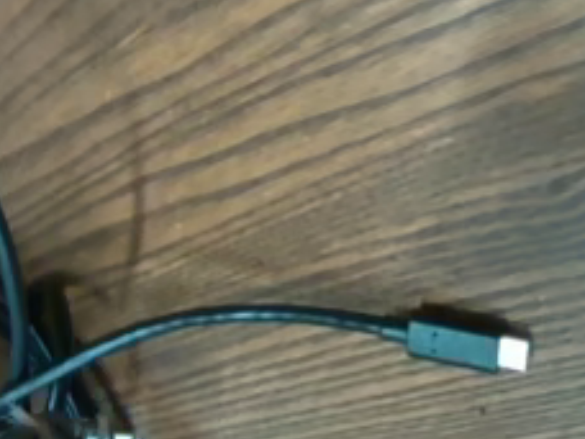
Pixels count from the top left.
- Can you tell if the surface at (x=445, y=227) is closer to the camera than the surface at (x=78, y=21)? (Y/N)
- Y.
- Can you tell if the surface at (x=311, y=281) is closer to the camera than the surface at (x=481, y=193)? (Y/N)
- N.
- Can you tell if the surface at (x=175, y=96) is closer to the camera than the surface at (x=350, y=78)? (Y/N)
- N.
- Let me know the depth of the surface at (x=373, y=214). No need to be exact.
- 0.20 metres from the camera.
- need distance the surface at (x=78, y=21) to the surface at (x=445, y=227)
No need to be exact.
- My estimate is 0.11 metres.
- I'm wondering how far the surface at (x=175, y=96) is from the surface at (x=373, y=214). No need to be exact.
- Looks like 0.06 metres.
